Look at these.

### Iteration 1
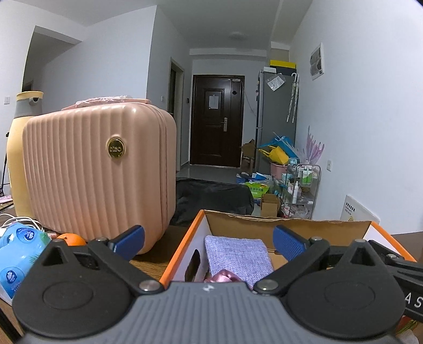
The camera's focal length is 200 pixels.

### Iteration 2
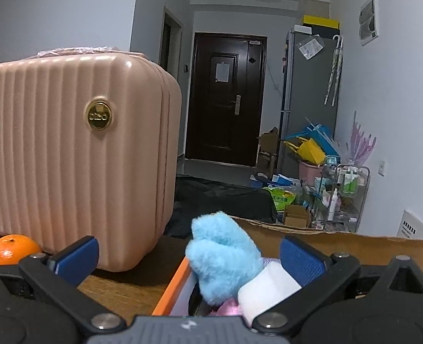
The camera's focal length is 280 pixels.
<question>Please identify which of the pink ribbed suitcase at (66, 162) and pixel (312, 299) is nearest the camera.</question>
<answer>pixel (312, 299)</answer>
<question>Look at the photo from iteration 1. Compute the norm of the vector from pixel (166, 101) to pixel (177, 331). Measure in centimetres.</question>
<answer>331.7</answer>
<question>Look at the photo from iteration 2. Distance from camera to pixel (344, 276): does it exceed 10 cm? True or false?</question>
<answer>False</answer>
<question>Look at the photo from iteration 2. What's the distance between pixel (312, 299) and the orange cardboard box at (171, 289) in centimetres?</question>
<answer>12.9</answer>
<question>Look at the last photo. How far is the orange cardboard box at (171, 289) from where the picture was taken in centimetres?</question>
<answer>17.9</answer>
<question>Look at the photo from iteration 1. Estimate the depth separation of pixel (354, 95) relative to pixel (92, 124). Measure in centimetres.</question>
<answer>81.9</answer>
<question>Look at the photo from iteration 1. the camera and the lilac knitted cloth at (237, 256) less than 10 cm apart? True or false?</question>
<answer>False</answer>
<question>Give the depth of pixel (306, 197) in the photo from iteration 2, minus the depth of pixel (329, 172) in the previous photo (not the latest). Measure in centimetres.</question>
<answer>83.7</answer>
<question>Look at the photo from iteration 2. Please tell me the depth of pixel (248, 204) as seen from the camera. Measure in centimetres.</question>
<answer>104.1</answer>
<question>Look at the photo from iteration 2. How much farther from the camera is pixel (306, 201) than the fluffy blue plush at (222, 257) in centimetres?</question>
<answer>205.5</answer>
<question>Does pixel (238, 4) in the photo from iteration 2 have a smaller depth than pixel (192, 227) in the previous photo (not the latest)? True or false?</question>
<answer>False</answer>
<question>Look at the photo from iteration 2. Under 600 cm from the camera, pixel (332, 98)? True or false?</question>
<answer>True</answer>
